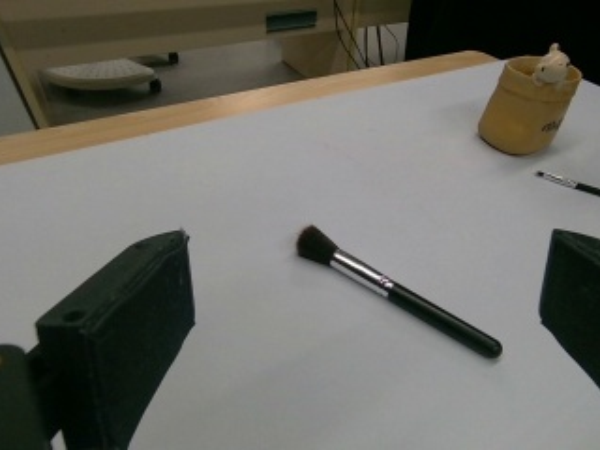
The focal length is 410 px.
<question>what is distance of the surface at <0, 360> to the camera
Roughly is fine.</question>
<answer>Somewhere near 6 cm.</answer>
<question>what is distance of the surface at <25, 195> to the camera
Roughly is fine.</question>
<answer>Somewhere near 34 cm.</answer>
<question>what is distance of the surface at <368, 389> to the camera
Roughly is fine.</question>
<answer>Somewhere near 22 cm.</answer>
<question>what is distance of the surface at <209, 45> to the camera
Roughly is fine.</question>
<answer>Somewhere near 145 cm.</answer>
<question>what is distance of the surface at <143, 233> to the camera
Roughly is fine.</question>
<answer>Somewhere near 31 cm.</answer>
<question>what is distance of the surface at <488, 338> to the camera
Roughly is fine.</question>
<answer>Somewhere near 23 cm.</answer>
